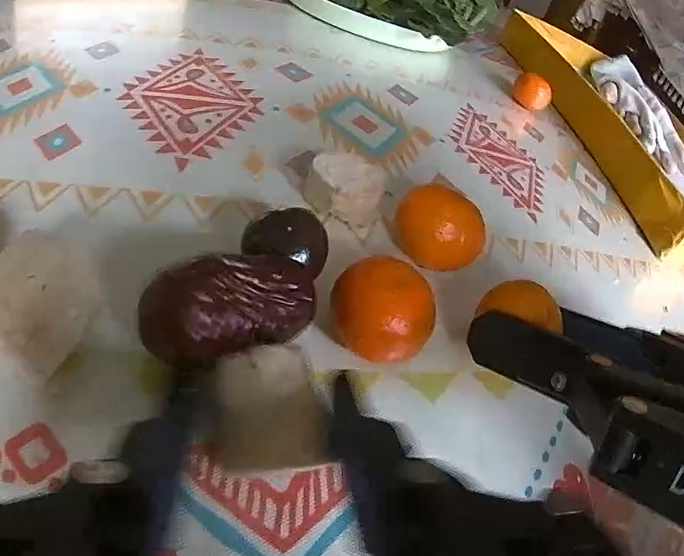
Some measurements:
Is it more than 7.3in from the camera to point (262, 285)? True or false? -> false
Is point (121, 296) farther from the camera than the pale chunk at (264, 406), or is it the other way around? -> point (121, 296)
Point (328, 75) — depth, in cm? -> 26.6cm
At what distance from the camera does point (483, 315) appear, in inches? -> 5.9in
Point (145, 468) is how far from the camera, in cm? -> 7.7cm
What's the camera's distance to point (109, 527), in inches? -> 2.6in
